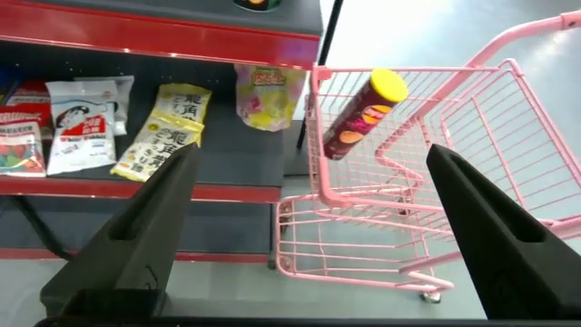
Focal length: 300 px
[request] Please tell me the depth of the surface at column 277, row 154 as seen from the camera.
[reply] 75.4 cm.
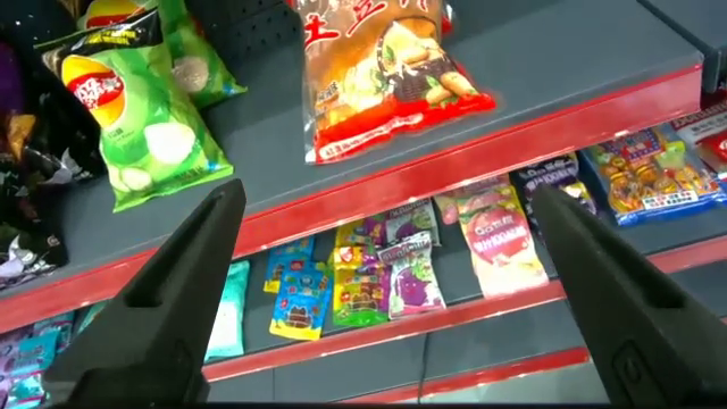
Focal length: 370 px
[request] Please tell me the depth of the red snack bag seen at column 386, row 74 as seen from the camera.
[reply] 33.5 cm.
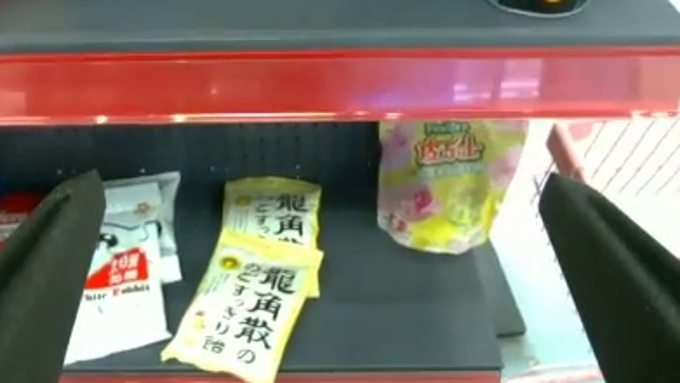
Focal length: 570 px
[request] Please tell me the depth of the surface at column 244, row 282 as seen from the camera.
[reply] 67.6 cm.
